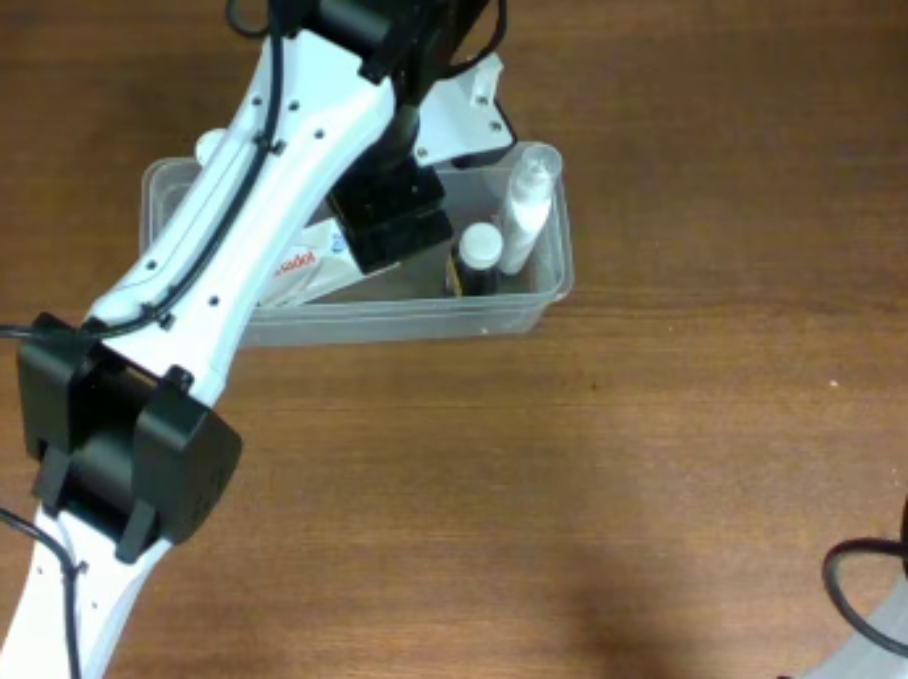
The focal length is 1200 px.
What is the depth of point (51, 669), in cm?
62.7
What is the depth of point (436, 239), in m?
0.747
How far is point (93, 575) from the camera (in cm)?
59.9
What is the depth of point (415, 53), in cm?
57.9
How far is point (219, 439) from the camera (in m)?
0.549
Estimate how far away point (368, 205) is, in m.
0.725
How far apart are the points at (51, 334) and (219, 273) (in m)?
0.078
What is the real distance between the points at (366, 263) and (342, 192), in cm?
4.6
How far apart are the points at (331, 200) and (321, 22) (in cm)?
18.8
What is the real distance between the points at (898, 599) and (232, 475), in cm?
33.2
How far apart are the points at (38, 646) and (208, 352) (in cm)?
21.3
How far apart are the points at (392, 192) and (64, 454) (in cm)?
26.3
